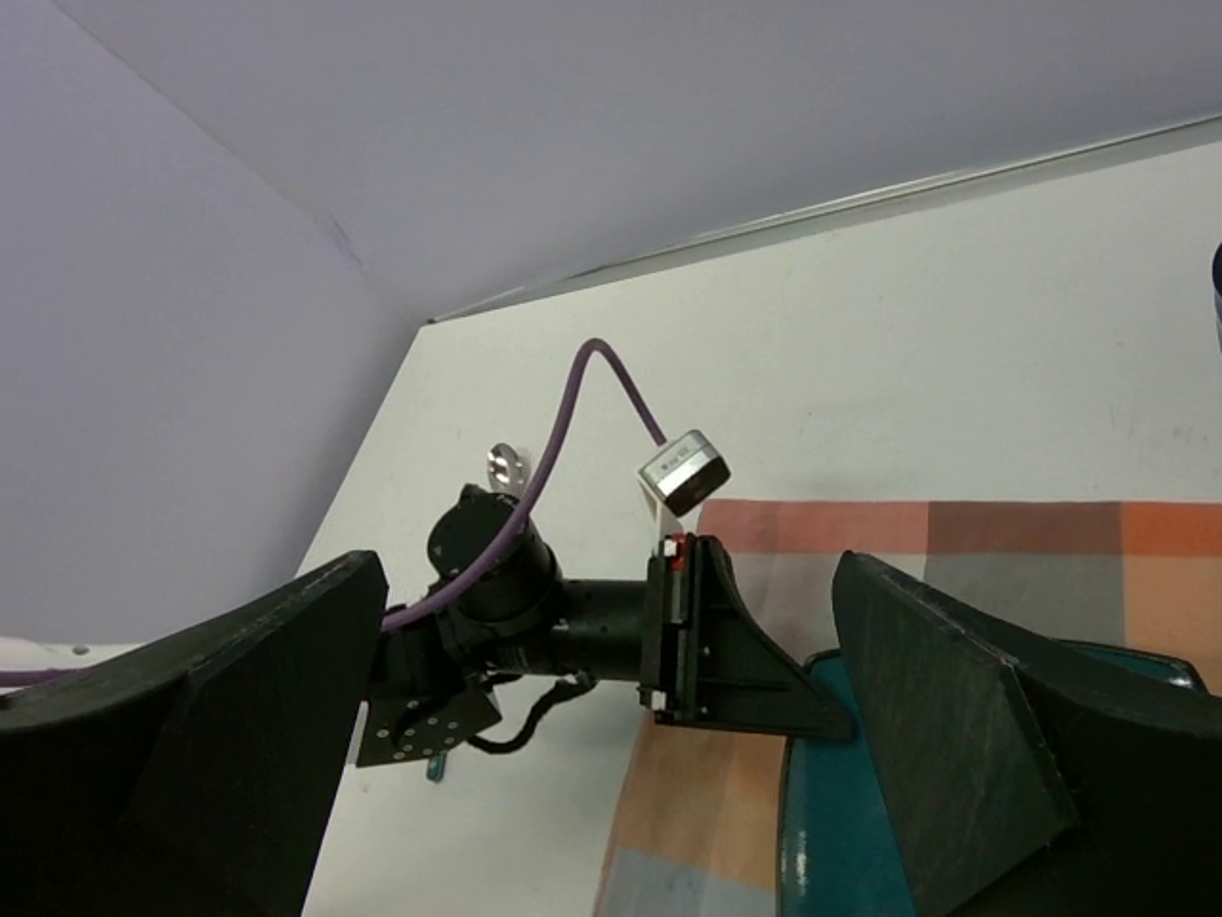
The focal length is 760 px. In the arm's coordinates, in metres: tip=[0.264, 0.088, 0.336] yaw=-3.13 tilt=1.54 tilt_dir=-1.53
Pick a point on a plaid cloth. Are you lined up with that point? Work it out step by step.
Plaid cloth: at (1089, 572)
Where the gripper would land, going straight down: (987, 853)
Error right in the picture ≈ 0.091 m
Error up in the picture ≈ 0.129 m
Picture right, in the arm's axes = (cos(yaw), sin(yaw)) = (cos(-3.13), sin(-3.13)) = (-1.000, -0.012)
Picture up, in the arm's axes = (-sin(yaw), cos(yaw)) = (0.012, -1.000)
Move = error right × picture right + error up × picture up = 0.091 × (-1.000, -0.012) + 0.129 × (0.012, -1.000) = (-0.089, -0.130) m
Target = tip + move = (0.264, 0.088) + (-0.089, -0.130) = (0.175, -0.042) m
Length of the move = √((-0.089)² + (-0.130)²) = 0.158 m
Lined up (within 0.02 m)? 0.158 ≥ 0.02, so no
